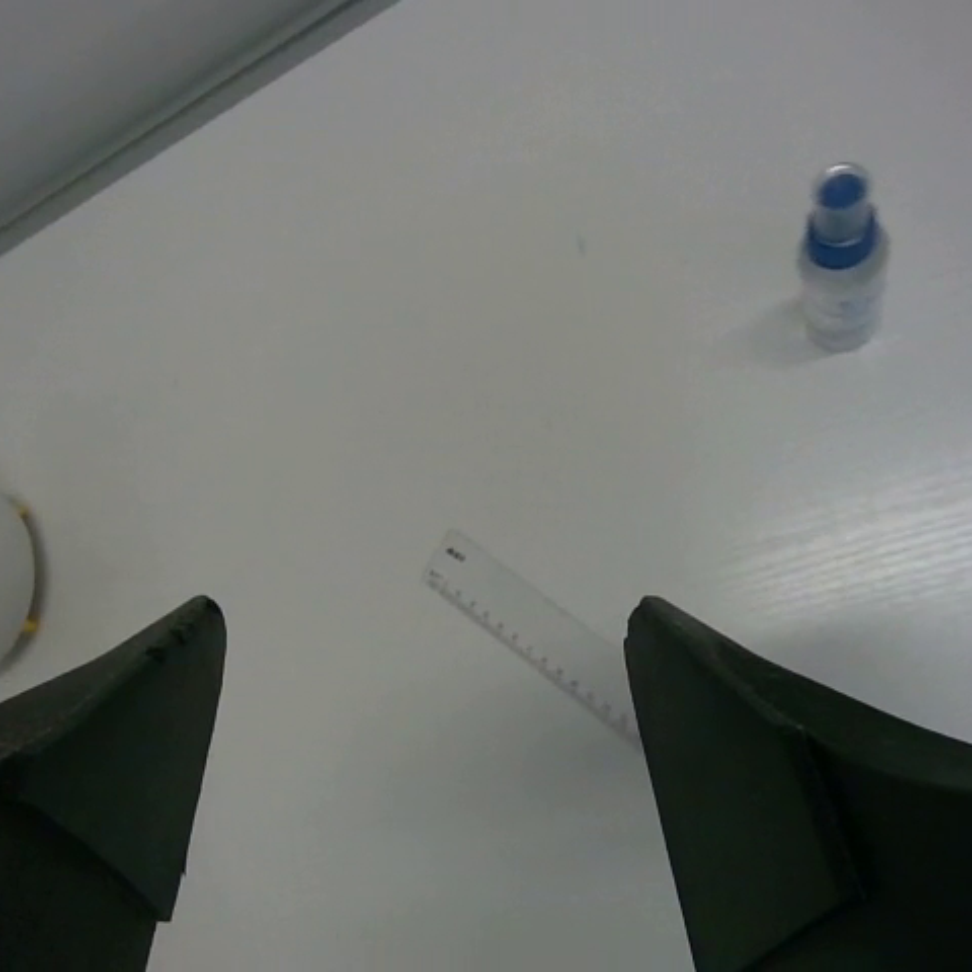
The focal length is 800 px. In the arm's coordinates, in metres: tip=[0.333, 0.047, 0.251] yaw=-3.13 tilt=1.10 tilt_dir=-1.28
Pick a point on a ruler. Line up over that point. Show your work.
Ruler: pixel (568, 653)
Spot straight below the gripper: (695, 628)
Gap right in the image: about -0.063 m
Gap up in the image: about -0.011 m
Image right, in the arm's axes = (cos(yaw), sin(yaw)) = (cos(-3.13), sin(-3.13)) = (-1.000, -0.012)
Image up, in the arm's axes = (-sin(yaw), cos(yaw)) = (0.012, -1.000)
Move = gap right * image right + gap up * image up = -0.063 * (-1.000, -0.012) + (-0.011) * (0.012, -1.000) = (0.063, 0.012) m
New position = tip + move = (0.333, 0.047) + (0.063, 0.012) = (0.396, 0.059) m
Distance to move = sqrt(0.063^2 + 0.012^2) = 0.064 m
Lined up to begin with (within 0.02 m)? 0.064 >= 0.02, so no
